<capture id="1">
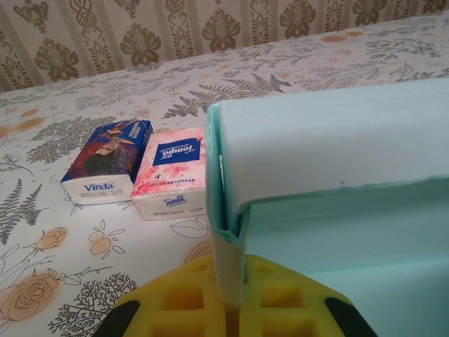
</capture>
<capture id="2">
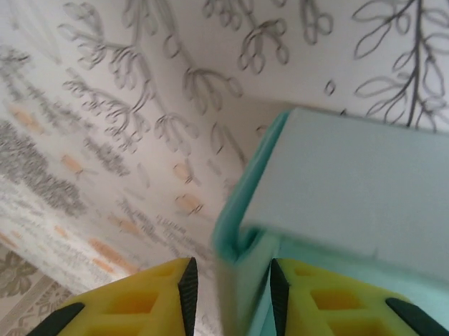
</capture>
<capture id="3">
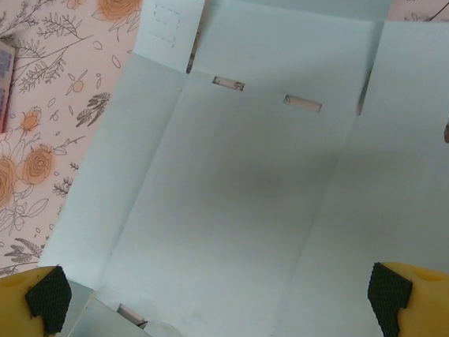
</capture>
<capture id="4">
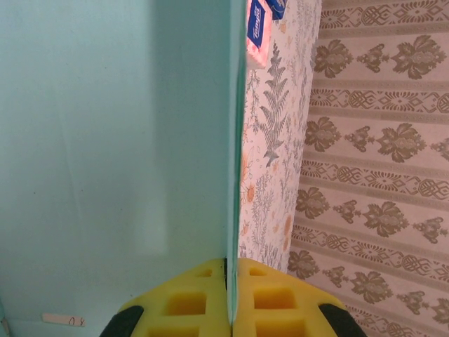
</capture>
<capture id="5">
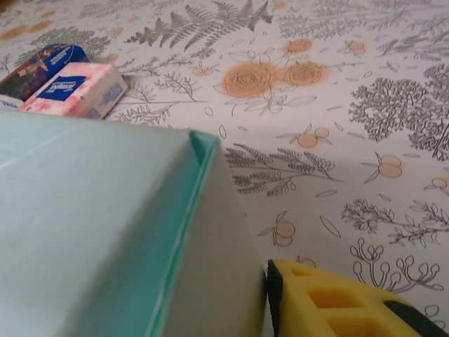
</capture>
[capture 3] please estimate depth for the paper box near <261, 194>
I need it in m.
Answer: 0.166
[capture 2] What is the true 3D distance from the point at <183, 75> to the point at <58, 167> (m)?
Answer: 0.110
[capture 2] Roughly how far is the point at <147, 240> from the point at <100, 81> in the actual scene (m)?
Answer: 0.100
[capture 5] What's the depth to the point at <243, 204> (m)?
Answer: 0.150
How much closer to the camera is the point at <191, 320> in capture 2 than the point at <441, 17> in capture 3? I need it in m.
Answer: 0.068
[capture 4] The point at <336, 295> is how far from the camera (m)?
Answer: 0.565
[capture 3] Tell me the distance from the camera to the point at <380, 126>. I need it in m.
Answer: 0.154
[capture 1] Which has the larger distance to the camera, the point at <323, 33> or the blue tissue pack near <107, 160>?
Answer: point at <323, 33>
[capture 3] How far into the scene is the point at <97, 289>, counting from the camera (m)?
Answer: 0.185
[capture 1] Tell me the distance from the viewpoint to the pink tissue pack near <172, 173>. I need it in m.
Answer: 0.177
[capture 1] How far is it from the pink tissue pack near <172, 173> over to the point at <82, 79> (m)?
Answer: 0.356
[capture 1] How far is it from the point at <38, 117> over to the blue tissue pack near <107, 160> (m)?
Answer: 0.215
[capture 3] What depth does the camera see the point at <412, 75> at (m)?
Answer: 0.153
